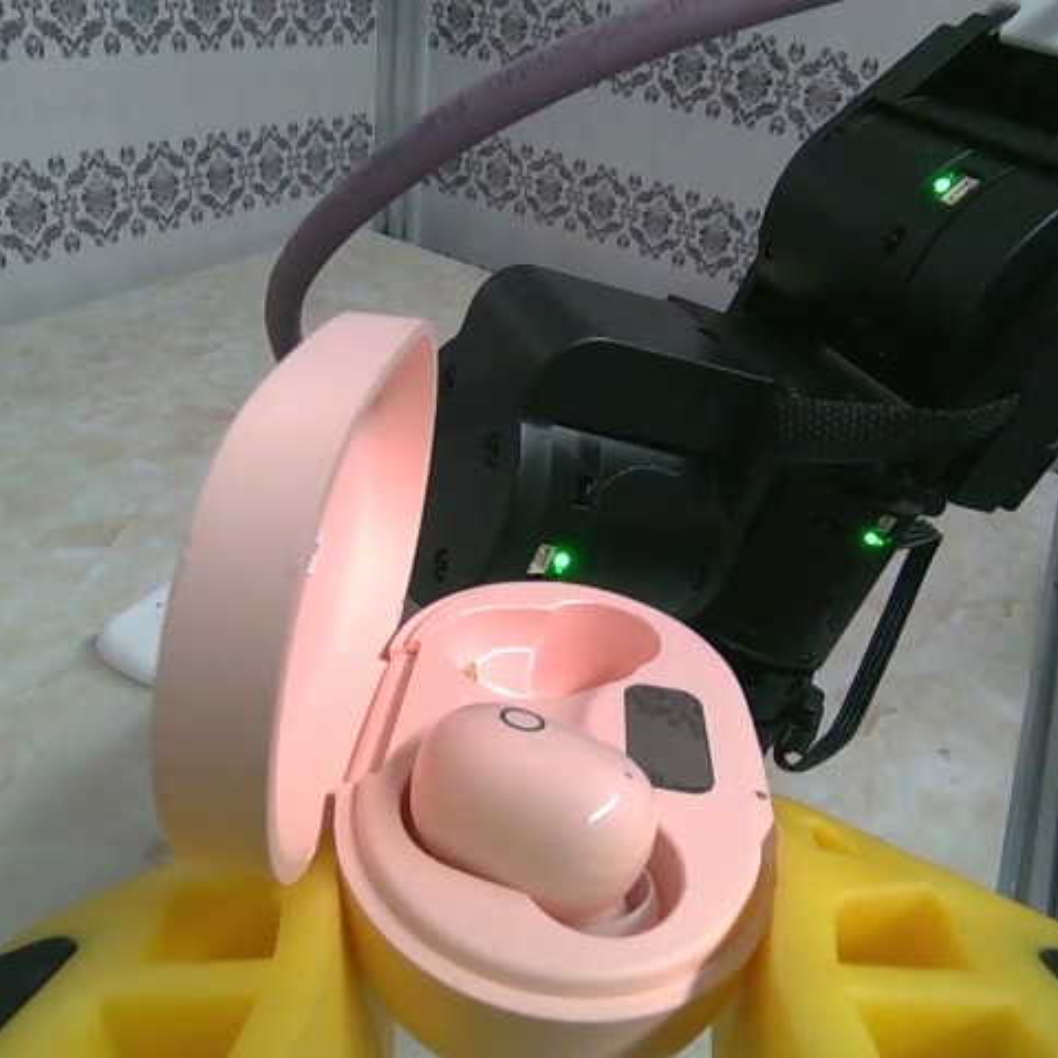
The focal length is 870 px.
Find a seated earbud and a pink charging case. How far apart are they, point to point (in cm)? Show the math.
Seated earbud: pixel (530, 818), depth ≈ 6.7 cm
Pink charging case: pixel (739, 871), depth ≈ 7.2 cm
Offset across the image ≈ 1.8 cm
Depth offset = 7.2 - 6.7 = 0.5 cm
Total distance = √(offset across the image² + depth offset²) = √(1.8² + 0.5²) = 1.9 cm
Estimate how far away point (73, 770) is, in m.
0.340
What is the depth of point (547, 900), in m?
0.067
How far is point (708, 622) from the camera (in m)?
0.213
